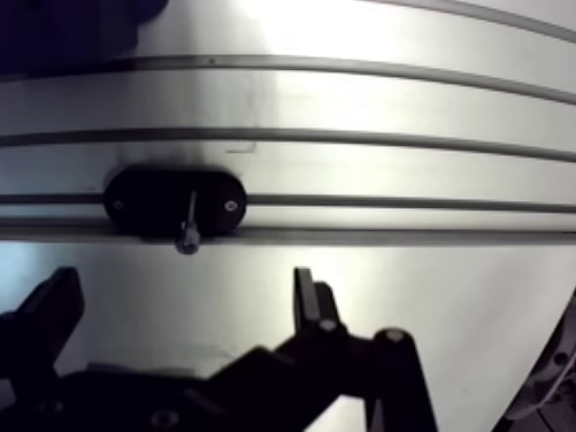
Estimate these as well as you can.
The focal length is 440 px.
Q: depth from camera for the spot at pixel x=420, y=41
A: roughly 26.9 centimetres
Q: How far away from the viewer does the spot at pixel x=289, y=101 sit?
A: roughly 28.5 centimetres
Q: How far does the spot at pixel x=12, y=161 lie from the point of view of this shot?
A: roughly 28.6 centimetres
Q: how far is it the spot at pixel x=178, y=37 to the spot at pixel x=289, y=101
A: roughly 8.4 centimetres
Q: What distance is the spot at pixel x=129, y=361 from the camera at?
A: roughly 38.2 centimetres
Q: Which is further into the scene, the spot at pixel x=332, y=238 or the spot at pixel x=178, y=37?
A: the spot at pixel x=332, y=238
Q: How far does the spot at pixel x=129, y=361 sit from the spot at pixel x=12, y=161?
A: roughly 21.3 centimetres
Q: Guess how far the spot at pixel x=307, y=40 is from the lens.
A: roughly 26.5 centimetres
